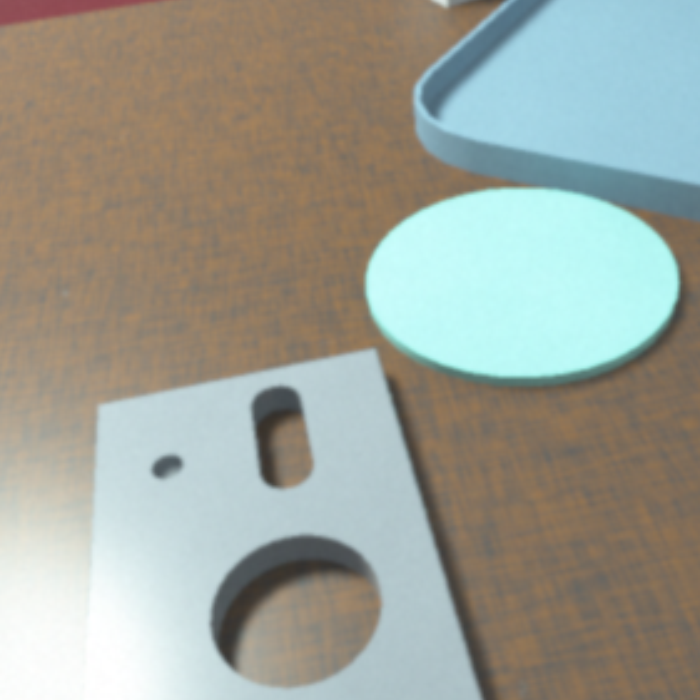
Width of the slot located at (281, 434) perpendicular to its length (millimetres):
14 mm
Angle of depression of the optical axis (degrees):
41°
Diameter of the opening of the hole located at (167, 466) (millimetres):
8 mm
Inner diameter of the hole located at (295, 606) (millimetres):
39 mm
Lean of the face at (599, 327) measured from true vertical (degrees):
90°
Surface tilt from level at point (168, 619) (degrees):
0°
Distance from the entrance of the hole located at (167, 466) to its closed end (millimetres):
4 mm
